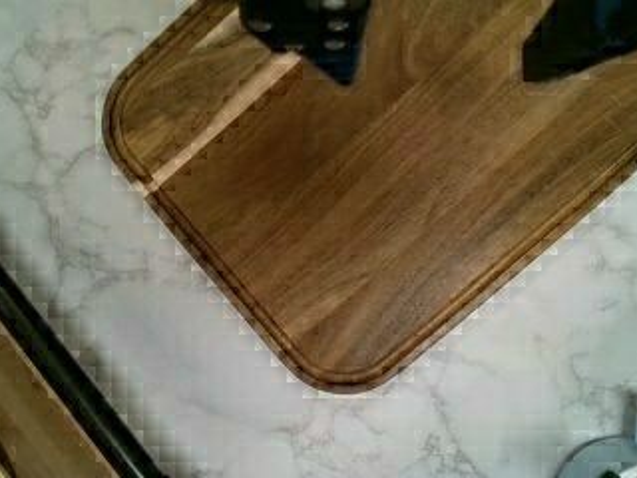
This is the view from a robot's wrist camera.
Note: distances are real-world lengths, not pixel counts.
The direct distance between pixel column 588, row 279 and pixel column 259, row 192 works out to 25 centimeters.
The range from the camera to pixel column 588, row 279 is 44 centimeters.
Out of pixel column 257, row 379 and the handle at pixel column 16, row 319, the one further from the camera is pixel column 257, row 379.
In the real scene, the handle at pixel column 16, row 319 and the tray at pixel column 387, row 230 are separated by 26 centimeters, point to point.
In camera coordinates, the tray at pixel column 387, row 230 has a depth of 45 centimeters.
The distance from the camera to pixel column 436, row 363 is 45 centimeters.
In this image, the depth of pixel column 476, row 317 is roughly 45 centimeters.
